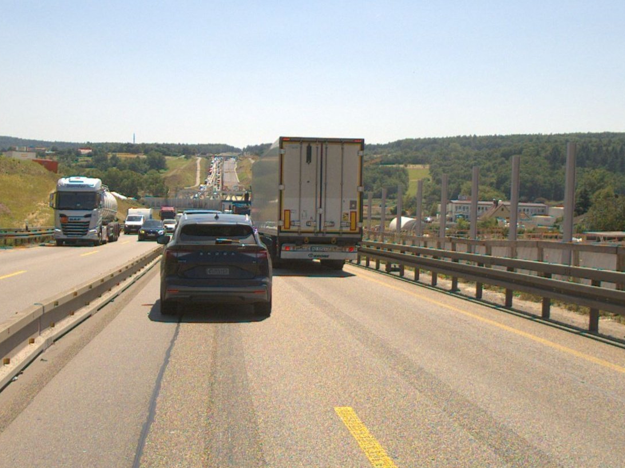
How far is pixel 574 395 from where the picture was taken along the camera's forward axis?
869cm

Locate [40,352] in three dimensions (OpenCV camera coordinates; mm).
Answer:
(-3010, 1265, 10069)

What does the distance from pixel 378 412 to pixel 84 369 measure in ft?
11.2

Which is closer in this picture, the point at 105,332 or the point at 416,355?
the point at 416,355

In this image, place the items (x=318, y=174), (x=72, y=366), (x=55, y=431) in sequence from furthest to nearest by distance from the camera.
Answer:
(x=318, y=174)
(x=72, y=366)
(x=55, y=431)

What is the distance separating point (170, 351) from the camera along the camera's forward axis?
10780 millimetres

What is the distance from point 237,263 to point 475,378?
525 cm

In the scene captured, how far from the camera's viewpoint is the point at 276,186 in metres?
28.2

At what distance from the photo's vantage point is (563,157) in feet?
91.7

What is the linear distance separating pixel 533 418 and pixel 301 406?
1852mm

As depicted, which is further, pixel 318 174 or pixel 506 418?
pixel 318 174

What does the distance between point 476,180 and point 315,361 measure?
28.7 metres

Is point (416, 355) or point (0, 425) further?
point (416, 355)

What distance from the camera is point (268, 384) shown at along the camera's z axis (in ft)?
28.8

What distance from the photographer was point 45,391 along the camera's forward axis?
8.13 metres

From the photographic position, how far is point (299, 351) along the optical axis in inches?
435

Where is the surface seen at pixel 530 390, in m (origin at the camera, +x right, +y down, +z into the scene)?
(2.02, 1.39, 8.85)

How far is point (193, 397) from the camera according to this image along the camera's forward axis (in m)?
8.01

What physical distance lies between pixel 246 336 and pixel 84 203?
42457 millimetres

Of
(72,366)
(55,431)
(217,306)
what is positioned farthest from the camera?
(217,306)

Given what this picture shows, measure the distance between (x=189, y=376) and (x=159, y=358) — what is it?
139 centimetres

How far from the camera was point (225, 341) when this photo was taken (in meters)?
11.8

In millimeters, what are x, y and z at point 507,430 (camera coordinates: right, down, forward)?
(1460, 1408, 7131)
